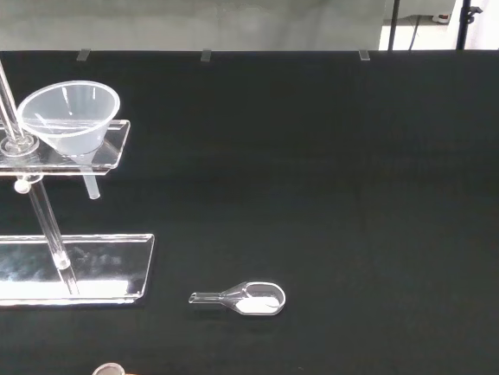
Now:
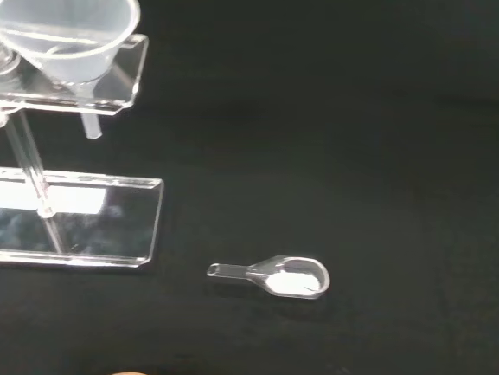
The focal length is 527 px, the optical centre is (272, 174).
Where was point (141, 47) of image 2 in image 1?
[125, 128]
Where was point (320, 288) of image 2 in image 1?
[279, 306]
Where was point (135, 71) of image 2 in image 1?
[120, 144]
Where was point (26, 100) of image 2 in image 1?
[42, 169]
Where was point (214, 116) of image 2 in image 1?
[197, 183]
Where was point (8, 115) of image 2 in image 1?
[31, 184]
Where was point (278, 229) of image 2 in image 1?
[247, 265]
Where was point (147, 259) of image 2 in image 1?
[140, 294]
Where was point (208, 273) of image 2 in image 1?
[189, 301]
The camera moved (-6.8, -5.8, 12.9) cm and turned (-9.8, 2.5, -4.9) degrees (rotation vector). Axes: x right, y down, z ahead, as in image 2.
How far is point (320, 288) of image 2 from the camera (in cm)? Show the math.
In image 1: (279, 306)
Lens distortion: small
Corrected for the turn = (279, 306) rotated by (9.8, -2.5, 4.9) degrees = (249, 213)
Parallax in y = 213 - 288 = -75 px
Pixels from centre = 213 - 174 = 39 px
Depth = (focal length * move down - pixels from centre * move ahead) / parallax = (527 * (-5.8) - 39 * 12.9) / (-75) = (-3056.6 - 503.1) / (-75) = -3559.7 / (-75) = 47.5 cm
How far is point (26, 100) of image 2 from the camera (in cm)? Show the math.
In image 1: (42, 169)
Lens distortion: small
Corrected for the turn = (42, 169) rotated by (9.8, -2.5, 4.9) degrees = (14, 55)
Parallax in y = 55 - 100 = -45 px
Pixels from centre = 55 - 174 = -119 px
Depth = (focal length * move down - pixels from centre * move ahead) / parallax = (527 * (-5.8) - (-119) * 12.9) / (-45) = (-3056.6 - (-1535.1)) / (-45) = -1521.5 / (-45) = 33.8 cm
